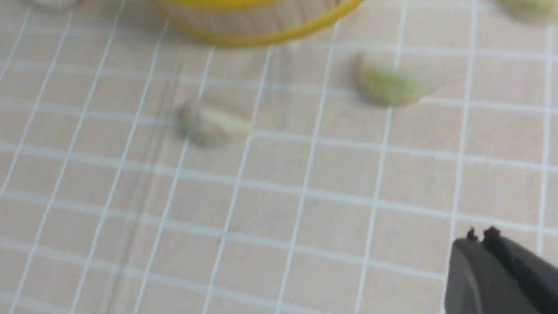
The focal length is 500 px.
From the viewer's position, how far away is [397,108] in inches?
13.72

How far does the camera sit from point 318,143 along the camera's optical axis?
0.354 metres

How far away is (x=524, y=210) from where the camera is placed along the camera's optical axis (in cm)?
30.4

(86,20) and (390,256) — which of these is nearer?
(390,256)

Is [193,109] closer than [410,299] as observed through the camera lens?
No

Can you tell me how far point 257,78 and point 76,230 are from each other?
178 millimetres

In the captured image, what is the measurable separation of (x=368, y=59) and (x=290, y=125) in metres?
0.075

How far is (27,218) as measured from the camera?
0.396 meters

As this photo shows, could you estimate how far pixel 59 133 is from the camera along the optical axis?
16.40 inches

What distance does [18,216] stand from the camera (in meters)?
0.399

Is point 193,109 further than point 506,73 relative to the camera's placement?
Yes

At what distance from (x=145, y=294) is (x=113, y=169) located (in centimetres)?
10.1

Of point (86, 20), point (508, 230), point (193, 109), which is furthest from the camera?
point (86, 20)

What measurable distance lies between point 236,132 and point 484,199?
0.175 meters

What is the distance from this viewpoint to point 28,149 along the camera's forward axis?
1.376ft

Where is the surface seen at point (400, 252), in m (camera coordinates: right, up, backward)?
(0.075, -0.059, -0.314)

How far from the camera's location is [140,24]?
43.6 centimetres

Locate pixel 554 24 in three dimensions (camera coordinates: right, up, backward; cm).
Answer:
(18.7, 9.0, -34.2)

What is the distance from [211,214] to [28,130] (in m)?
0.187

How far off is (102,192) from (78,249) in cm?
4.5

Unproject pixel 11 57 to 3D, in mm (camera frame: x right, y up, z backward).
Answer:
(-242, 90, -462)

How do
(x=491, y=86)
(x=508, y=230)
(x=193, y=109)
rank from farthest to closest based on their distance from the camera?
(x=193, y=109) > (x=491, y=86) > (x=508, y=230)

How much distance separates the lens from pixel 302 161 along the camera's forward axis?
1.155ft
